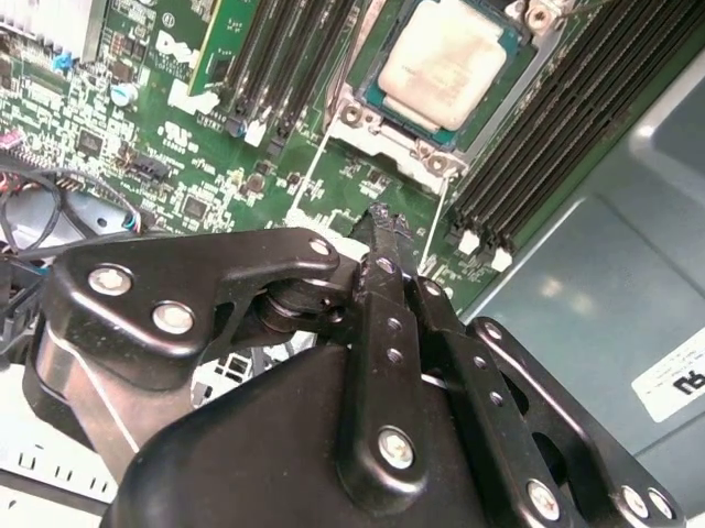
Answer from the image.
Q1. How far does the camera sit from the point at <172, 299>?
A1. About 7.2 cm.

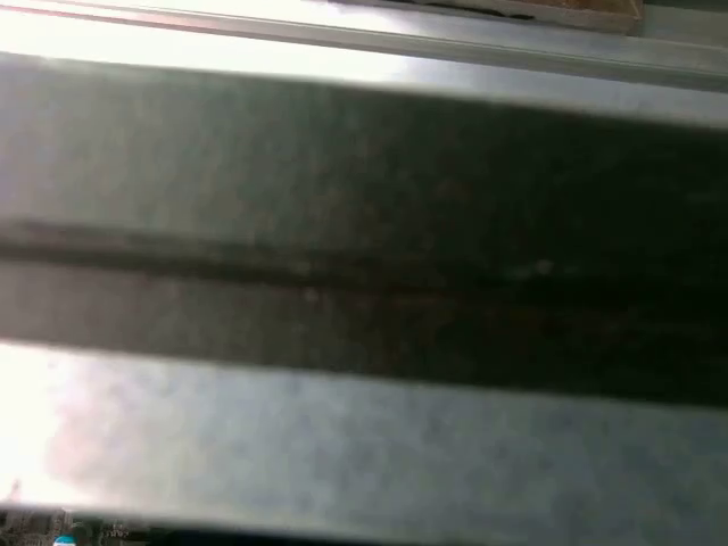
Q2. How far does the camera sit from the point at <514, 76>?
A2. About 20.3 cm.

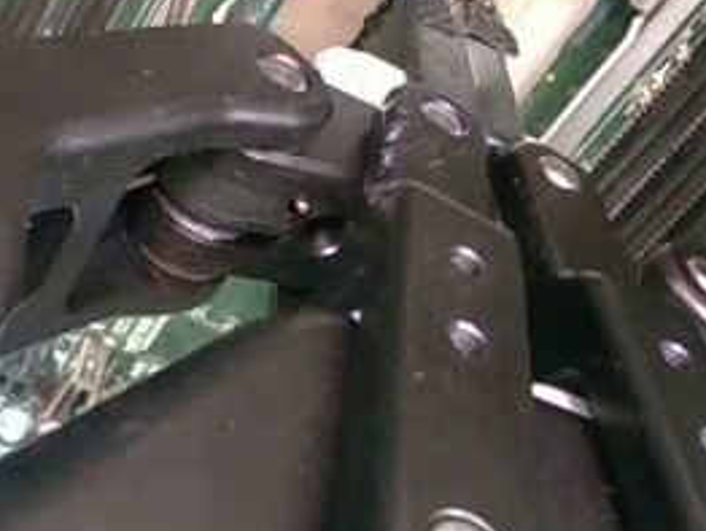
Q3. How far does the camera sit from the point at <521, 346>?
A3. About 8.7 cm.

